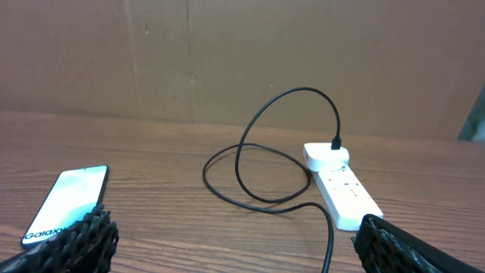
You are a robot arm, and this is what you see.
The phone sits 366 mm from the gripper's fingertips.
